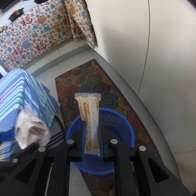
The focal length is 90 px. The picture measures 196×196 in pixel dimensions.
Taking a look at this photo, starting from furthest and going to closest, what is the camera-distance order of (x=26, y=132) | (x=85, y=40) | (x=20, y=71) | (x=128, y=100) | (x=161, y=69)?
(x=85, y=40) > (x=128, y=100) > (x=20, y=71) > (x=161, y=69) > (x=26, y=132)

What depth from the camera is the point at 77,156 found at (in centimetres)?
6.1

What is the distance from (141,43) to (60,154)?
1.303ft

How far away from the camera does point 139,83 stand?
45.3cm

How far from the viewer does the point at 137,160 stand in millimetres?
58

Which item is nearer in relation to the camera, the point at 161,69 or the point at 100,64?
the point at 161,69

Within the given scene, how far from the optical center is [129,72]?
0.502 meters

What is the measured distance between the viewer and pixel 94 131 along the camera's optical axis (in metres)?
0.115

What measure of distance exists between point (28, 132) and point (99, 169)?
0.890ft

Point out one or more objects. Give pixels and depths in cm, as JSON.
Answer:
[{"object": "blue trash bin", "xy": [115, 120], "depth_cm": 39.4}, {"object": "blue striped cloth", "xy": [16, 96], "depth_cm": 20.4}, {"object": "dark hexagon-patterned rug", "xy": [92, 80], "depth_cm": 79.9}, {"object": "long cream snack wrapper", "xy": [90, 120], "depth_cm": 12.5}, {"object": "pale wall", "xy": [159, 60], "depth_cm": 25.2}]

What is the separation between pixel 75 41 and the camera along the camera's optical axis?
0.817m

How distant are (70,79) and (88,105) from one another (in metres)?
0.775

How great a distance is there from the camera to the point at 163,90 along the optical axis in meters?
0.300

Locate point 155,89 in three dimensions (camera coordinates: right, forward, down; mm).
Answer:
(251, 348, -37)

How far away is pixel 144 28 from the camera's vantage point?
0.223 meters

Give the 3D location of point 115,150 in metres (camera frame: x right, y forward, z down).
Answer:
(0.015, 0.067, 0.043)

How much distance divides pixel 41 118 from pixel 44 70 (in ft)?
2.942

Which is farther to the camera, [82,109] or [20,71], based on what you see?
[20,71]
